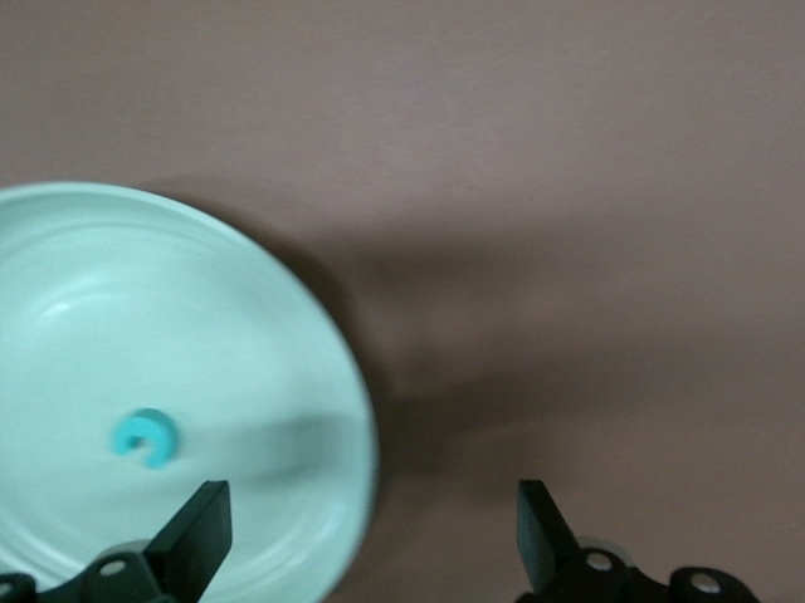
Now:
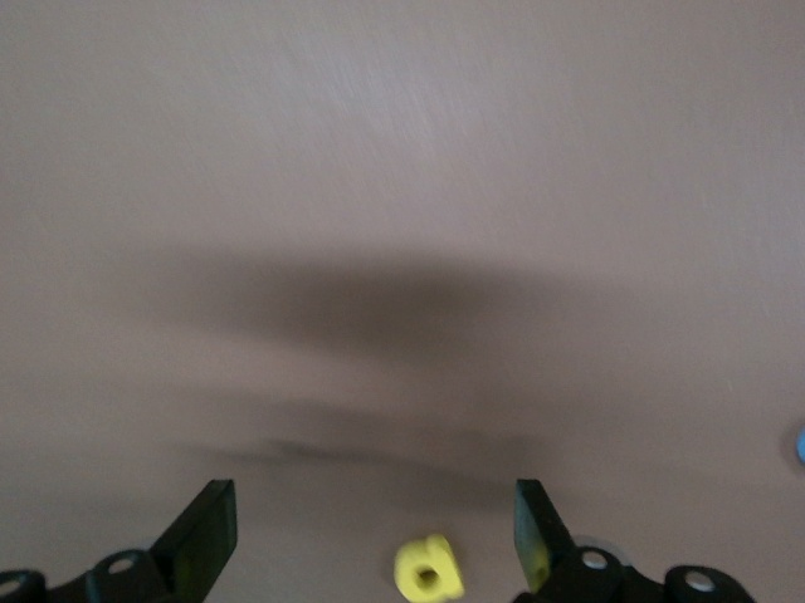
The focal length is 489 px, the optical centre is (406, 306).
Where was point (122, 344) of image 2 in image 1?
[621, 522]
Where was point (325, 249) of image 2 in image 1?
[769, 386]
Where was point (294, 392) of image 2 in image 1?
[774, 506]
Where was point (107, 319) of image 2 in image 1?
[605, 508]
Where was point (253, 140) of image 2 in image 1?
[687, 328]
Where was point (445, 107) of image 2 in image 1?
out of view
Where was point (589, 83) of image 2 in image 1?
out of view
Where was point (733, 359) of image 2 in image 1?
out of view
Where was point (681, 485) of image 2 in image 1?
out of view
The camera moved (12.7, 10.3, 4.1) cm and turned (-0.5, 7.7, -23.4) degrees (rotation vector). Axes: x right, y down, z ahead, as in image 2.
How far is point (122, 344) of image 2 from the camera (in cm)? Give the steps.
In image 1: (621, 522)
Lens distortion: small
Corrected for the turn = (621, 522) rotated by (0.5, -7.7, 23.4) degrees = (451, 561)
Parallax in x = 451 - 122 = 329 px
Pixels from centre = 451 - 406 = 45 px
Depth = (focal length · move right - pixels from centre · move ahead) / parallax = (489 · 12.7 - 45 · 4.1) / 329 = (6210.3 - 184.5) / 329 = 6025.8 / 329 = 18.3 cm
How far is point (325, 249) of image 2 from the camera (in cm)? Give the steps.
In image 1: (769, 386)
Lens distortion: small
Corrected for the turn = (769, 386) rotated by (0.5, -7.7, 23.4) degrees = (623, 490)
Parallax in x = 623 - 325 = 298 px
Pixels from centre = 623 - 406 = 217 px
Depth = (focal length · move right - pixels from centre · move ahead) / parallax = (489 · 12.7 - 217 · 4.1) / 298 = (6210.3 - 889.7) / 298 = 5320.6 / 298 = 17.9 cm
